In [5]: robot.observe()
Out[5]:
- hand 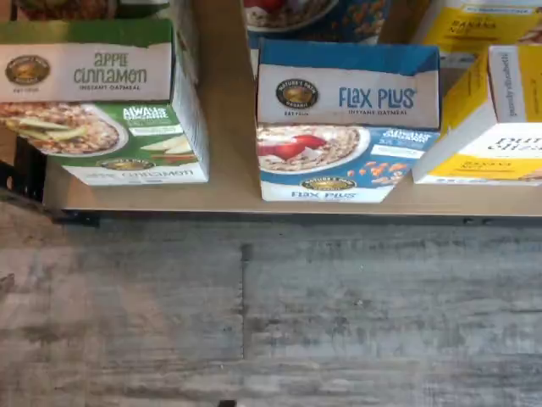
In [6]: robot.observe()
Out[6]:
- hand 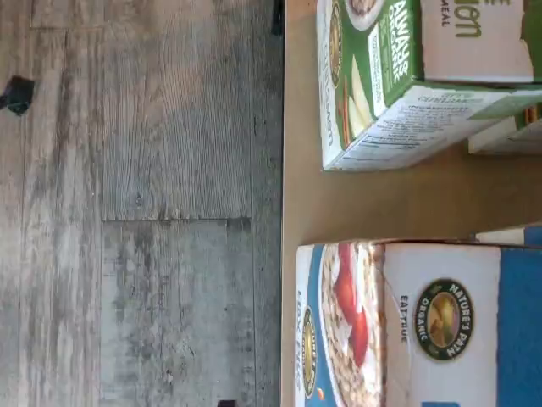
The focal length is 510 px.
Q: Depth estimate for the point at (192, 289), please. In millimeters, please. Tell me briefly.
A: The point at (192, 289) has a depth from the camera of 451mm.
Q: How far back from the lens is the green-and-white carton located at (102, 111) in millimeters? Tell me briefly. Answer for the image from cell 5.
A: The range from the camera to the green-and-white carton located at (102, 111) is 343mm.
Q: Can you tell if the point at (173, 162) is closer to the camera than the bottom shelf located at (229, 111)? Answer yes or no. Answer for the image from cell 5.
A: Yes
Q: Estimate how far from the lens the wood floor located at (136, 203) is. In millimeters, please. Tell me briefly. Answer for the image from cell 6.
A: From where the picture was taken, the wood floor located at (136, 203) is about 457mm away.
